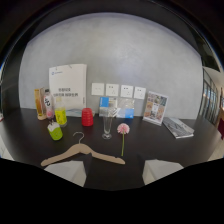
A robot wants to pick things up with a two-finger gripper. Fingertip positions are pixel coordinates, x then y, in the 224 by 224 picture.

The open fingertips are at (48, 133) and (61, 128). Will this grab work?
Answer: Yes

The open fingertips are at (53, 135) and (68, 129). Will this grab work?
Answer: No

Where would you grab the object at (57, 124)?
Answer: [[46, 131], [61, 127]]

